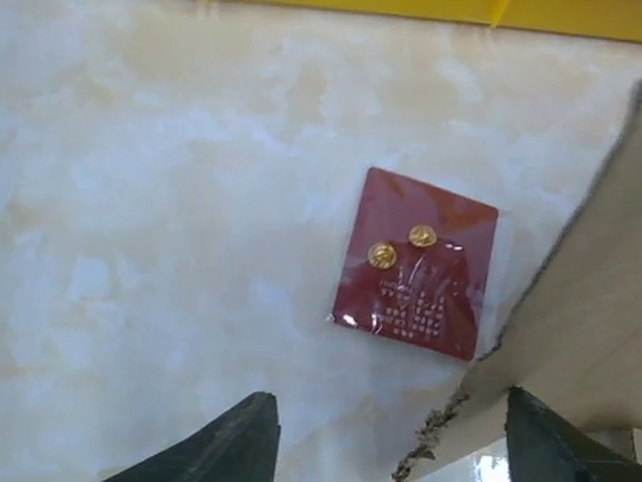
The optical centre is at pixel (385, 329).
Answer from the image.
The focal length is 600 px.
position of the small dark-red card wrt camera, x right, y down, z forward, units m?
(0.011, -0.020, 0.240)
